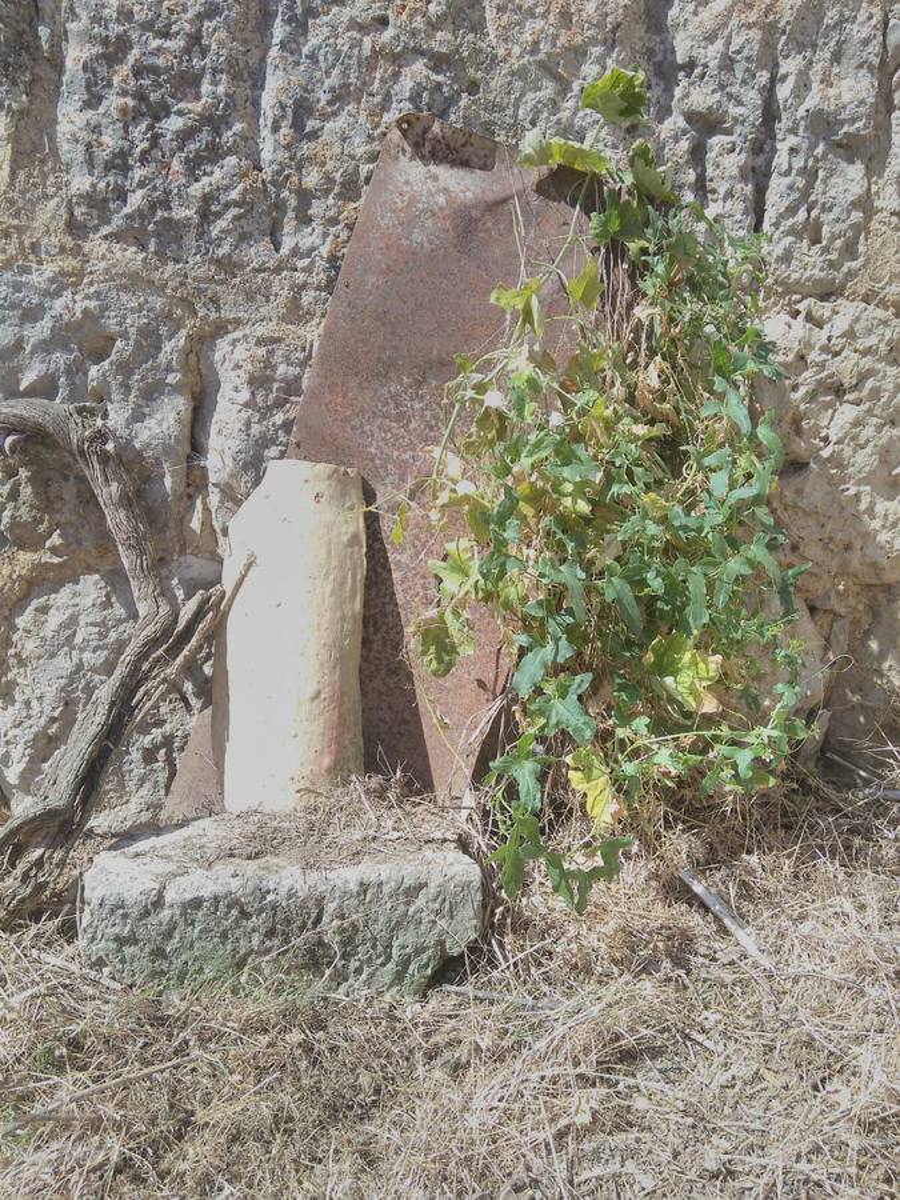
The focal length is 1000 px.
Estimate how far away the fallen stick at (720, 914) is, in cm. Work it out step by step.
Opposite edges: (682, 869), (773, 971)
Physical span ≈ 23.1 cm
Span in the image = sqrt((773 - 682)^2 + (971 - 869)^2) = 137 px
Depth = focal length * physical span / span in the image = 1000 * 23.1 / 137 = 168.6 cm
